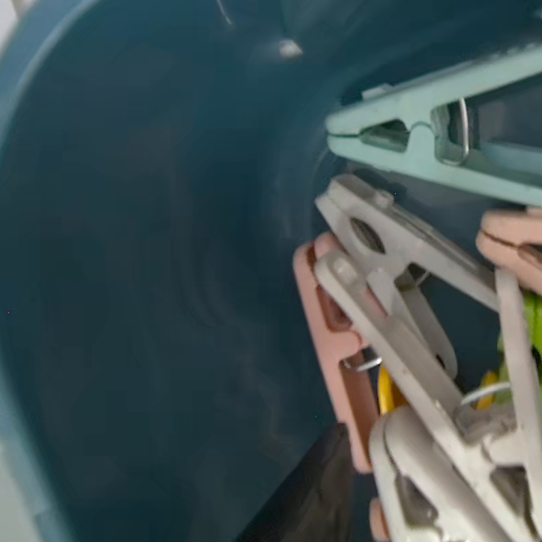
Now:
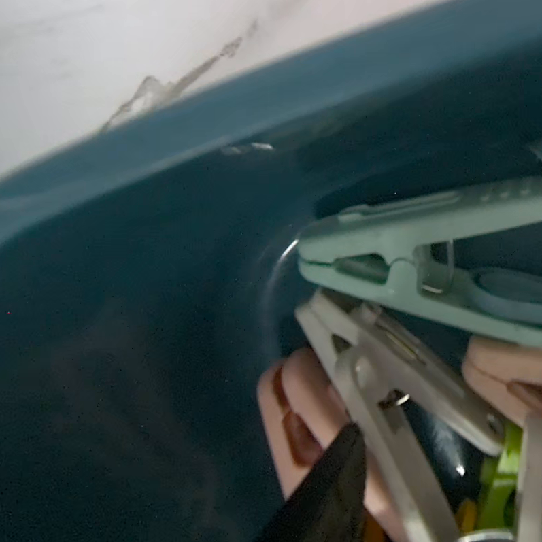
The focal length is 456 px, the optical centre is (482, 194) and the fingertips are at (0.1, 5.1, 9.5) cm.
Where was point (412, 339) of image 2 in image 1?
[424, 225]
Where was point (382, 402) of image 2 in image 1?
[399, 281]
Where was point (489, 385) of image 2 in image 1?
[501, 251]
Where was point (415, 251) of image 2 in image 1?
[432, 114]
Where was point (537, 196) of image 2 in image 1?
[541, 47]
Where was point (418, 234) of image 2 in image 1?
[434, 96]
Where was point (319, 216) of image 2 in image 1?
[345, 104]
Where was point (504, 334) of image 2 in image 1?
[515, 196]
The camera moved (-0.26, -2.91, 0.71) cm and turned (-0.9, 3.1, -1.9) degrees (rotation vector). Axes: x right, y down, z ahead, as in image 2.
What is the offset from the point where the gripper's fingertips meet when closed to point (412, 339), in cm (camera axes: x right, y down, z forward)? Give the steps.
Same point in image 1: (424, 225)
Lens distortion: small
Corrected for the turn = (424, 225) rotated by (0.9, -3.1, 1.9) degrees = (398, 216)
Disparity in y = 216 - 339 = -123 px
Pixels from centre = 216 - 194 = 22 px
Depth = (focal length × move down - pixels from centre × move ahead) / disparity = (456 × (-2.91) - 22 × 0.71) / (-123) = (-1326.96 - 15.62) / (-123) = -1342.58 / (-123) = 10.9 cm
Right of the camera ≈ -1.7 cm
Down from the camera ≈ 3.3 cm
Offset = (right, down, depth) - fingertips = (-1.7, 3.3, 10.9) - (0.1, 5.1, 9.5) = (-1.8, -1.8, 1.4) cm
Between the fingers? no
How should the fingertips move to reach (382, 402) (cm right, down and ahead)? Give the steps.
Same point in image 1: (399, 281)
Lens distortion: small
Corrected for the turn = (399, 281) rotated by (0.9, -3.1, 1.9) degrees = (371, 271)
Disparity in y = 271 - 402 = -131 px
Pixels from centre = 271 - 194 = 77 px
Depth = (focal length × move down - pixels from centre × move ahead) / disparity = (456 × (-2.91) - 77 × 0.71) / (-131) = (-1326.96 - 54.67) / (-131) = -1381.63 / (-131) = 10.5 cm
Right of the camera ≈ -2.3 cm
Down from the camera ≈ 4.5 cm
Offset = (right, down, depth) - fingertips = (-2.3, 4.5, 10.5) - (0.1, 5.1, 9.5) = (-2.4, -0.6, 1.0) cm
Between the fingers? maybe
